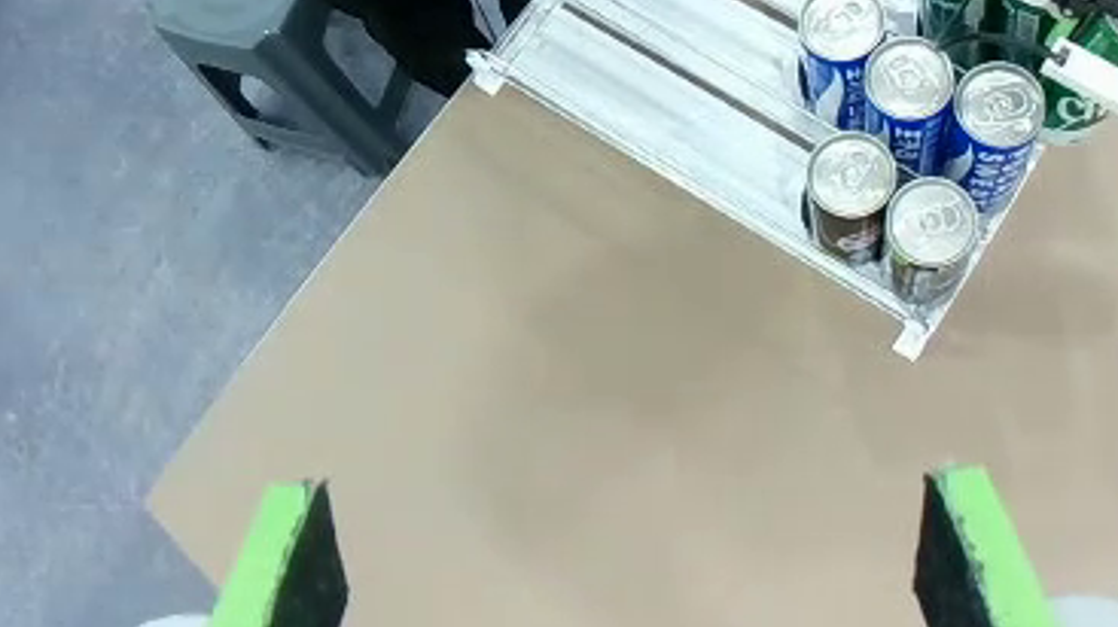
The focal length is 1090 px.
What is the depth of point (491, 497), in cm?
71.4
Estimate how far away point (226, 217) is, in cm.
184.9
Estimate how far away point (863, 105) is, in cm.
66.5
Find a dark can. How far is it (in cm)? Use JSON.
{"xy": [854, 175], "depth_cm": 61.2}
